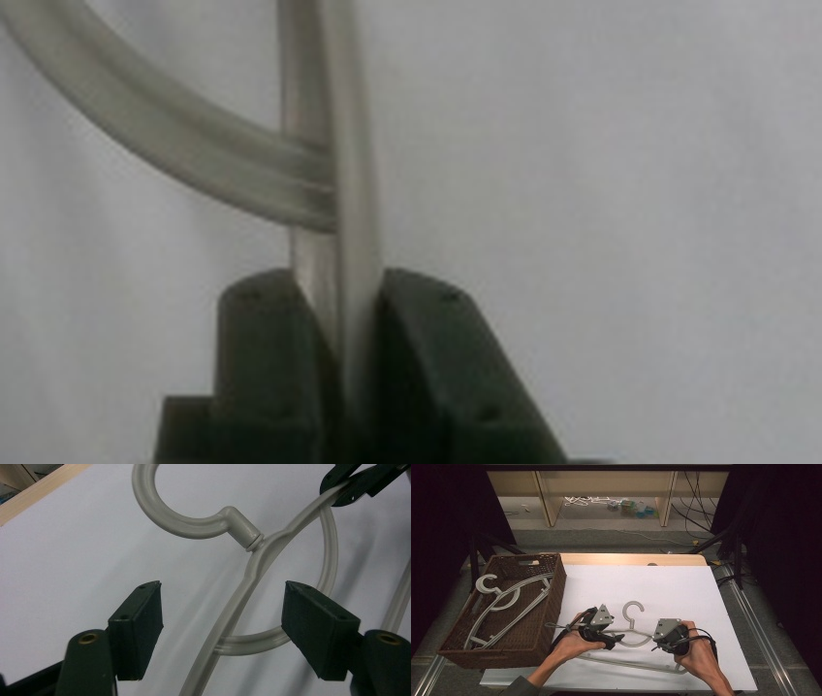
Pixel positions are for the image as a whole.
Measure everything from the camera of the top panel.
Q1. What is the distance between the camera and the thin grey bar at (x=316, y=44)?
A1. It's about 9.0 cm away.

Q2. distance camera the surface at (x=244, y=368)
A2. 7.7 cm, roughly.

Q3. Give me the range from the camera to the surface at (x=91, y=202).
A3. I'd say 18.0 cm.

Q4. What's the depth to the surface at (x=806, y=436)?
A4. 24.5 cm.

